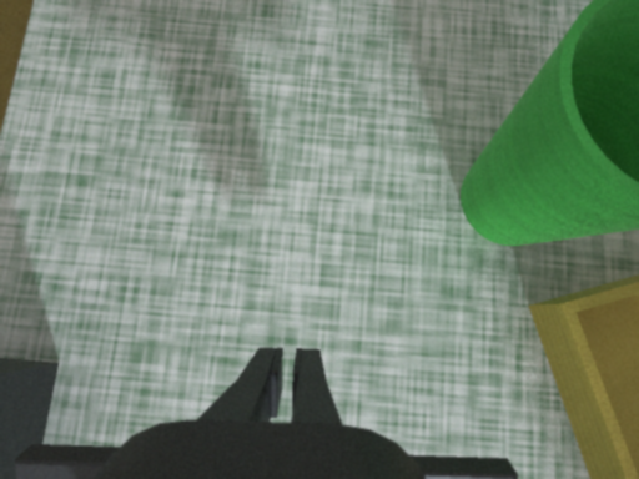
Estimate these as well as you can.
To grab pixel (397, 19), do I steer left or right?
Right

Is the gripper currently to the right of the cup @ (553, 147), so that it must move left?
No

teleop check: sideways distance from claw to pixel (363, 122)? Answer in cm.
3.3 cm to the right

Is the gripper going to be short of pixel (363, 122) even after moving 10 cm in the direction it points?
No

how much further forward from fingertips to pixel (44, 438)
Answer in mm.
28 mm

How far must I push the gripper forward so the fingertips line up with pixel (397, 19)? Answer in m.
0.102 m

